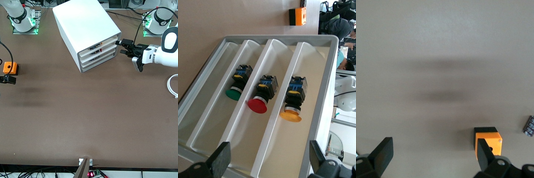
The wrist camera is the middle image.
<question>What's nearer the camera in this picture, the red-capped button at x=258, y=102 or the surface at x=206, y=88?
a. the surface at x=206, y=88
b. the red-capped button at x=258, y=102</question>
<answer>b</answer>
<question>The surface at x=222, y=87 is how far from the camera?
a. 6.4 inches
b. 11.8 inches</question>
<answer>b</answer>
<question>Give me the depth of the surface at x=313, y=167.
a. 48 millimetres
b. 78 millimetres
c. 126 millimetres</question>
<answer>c</answer>
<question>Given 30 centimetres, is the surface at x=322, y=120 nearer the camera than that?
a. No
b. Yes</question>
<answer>b</answer>
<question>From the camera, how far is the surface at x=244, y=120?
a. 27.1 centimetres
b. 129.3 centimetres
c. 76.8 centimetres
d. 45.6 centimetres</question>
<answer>a</answer>
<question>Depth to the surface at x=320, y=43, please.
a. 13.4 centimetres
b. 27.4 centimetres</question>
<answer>b</answer>
